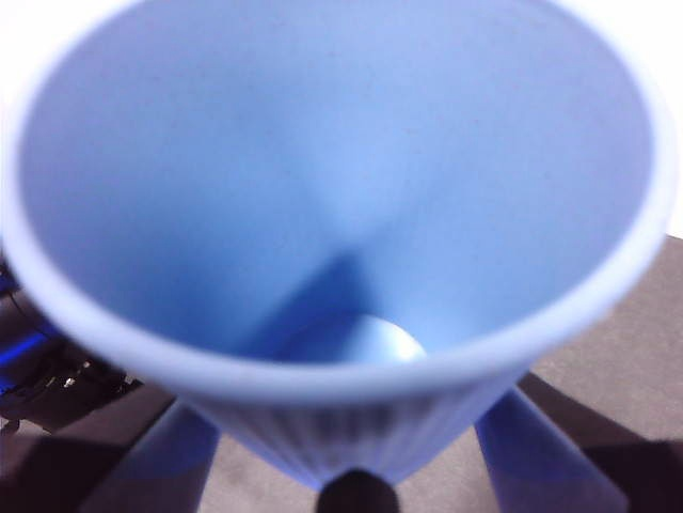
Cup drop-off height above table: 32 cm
[request] Camera-to-point at (634,186) range in cm?
[reply] about 6 cm
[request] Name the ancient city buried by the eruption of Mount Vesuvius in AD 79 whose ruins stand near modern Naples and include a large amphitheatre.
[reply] Pompeii
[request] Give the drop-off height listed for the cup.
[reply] 32 cm
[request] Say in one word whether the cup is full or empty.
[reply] Empty
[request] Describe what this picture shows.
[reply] A close-up from a gripper-mounted camera looks down into a pale blue cup held above a greyish-brown surface, with dark equipment at the left edge.
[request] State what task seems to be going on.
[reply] Gripping or moving a cup
